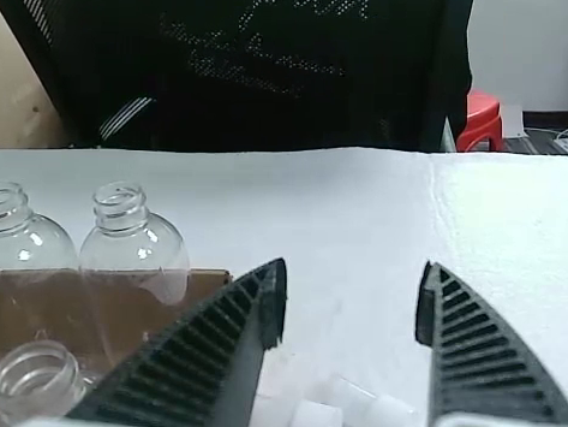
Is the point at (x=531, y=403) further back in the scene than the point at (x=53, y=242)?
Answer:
no
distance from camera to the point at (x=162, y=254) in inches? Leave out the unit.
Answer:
9.3
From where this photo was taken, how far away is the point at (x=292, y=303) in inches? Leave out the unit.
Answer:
13.2
